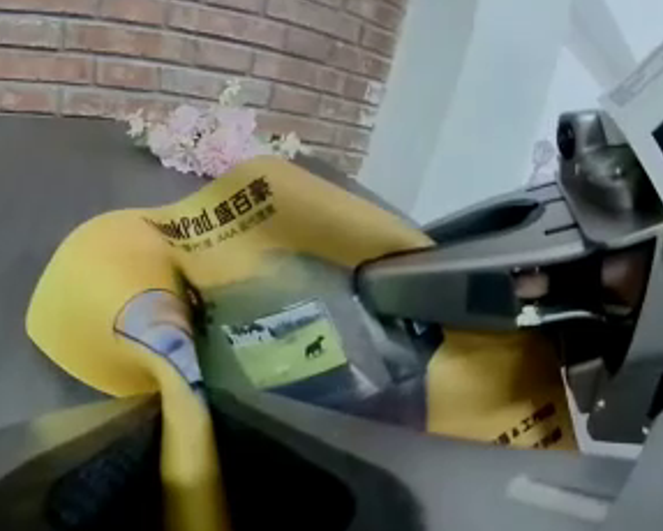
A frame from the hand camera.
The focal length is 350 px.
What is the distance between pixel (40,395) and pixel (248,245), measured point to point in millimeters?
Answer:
125 millimeters
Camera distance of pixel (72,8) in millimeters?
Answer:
363 millimeters
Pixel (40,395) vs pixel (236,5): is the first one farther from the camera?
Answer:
no
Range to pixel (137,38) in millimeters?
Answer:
456 millimeters
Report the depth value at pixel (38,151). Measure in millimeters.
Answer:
304 millimeters
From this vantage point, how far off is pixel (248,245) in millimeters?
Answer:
178 millimeters
